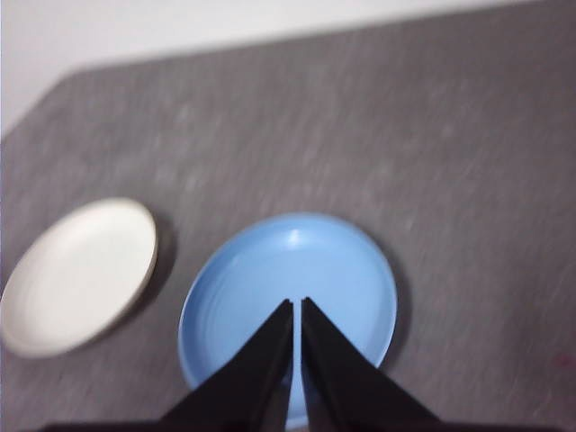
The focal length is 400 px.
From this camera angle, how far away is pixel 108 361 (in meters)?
0.41

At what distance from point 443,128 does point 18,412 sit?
0.54m

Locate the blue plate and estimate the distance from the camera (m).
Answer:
(279, 270), 0.409 m

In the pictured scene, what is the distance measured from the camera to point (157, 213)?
0.53 meters

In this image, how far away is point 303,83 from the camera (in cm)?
61.0

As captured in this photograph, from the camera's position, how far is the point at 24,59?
92.0 cm

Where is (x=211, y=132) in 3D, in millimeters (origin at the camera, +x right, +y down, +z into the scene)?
(-125, -122, 603)

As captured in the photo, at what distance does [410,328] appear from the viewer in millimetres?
341

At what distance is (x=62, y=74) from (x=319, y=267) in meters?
0.85

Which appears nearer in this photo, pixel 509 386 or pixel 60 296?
pixel 509 386

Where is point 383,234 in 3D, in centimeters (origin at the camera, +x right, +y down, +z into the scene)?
(8.9, 2.0, 40.7)

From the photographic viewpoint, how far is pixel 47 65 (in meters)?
0.92

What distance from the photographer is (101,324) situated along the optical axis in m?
0.43

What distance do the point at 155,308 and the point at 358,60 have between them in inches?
17.38

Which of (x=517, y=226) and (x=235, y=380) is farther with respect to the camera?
(x=517, y=226)

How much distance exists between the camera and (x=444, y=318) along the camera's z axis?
0.34 m

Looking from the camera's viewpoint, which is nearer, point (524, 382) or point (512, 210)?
point (524, 382)

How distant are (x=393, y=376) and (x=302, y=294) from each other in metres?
0.11
